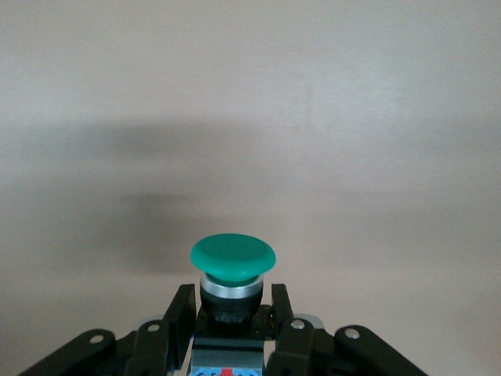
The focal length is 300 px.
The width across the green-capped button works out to 1.4 in.
